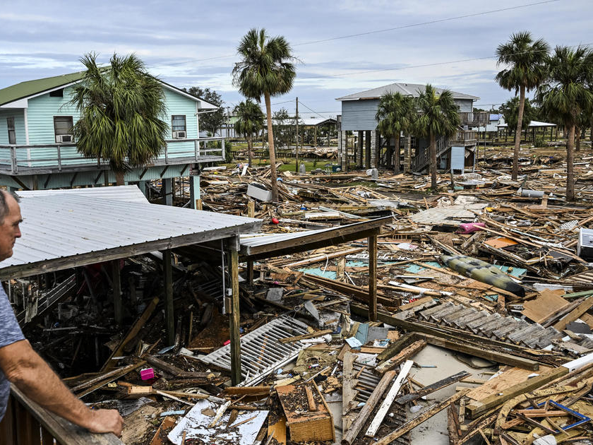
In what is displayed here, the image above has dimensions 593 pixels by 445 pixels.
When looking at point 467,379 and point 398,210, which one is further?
point 398,210

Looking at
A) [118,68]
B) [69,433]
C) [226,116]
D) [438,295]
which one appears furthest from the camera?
[226,116]

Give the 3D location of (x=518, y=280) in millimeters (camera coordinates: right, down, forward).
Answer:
(6406, 1667, 16271)

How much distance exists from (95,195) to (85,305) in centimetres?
307

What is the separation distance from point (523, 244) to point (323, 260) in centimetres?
714

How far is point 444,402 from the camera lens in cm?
818

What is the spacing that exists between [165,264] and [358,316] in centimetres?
502

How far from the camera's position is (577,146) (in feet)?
208

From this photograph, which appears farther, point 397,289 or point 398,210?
point 398,210

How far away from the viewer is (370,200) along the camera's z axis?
29.7 metres

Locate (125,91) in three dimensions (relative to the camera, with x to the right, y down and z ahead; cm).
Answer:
(-600, -460, 1862)

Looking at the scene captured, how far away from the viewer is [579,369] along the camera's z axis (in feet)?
31.4

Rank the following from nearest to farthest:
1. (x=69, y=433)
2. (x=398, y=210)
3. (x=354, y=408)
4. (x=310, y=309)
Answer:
1. (x=69, y=433)
2. (x=354, y=408)
3. (x=310, y=309)
4. (x=398, y=210)

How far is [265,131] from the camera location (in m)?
79.4

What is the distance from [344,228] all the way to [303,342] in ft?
8.10

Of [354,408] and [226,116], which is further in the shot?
[226,116]

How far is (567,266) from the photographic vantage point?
17.6 meters

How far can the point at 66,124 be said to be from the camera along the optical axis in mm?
23451

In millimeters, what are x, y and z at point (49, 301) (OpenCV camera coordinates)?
(-5923, 1886, 12580)

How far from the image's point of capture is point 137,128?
19252mm

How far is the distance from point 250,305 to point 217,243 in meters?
2.66

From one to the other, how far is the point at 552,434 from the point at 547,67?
85.6 ft

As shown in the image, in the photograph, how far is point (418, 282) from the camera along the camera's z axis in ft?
52.2
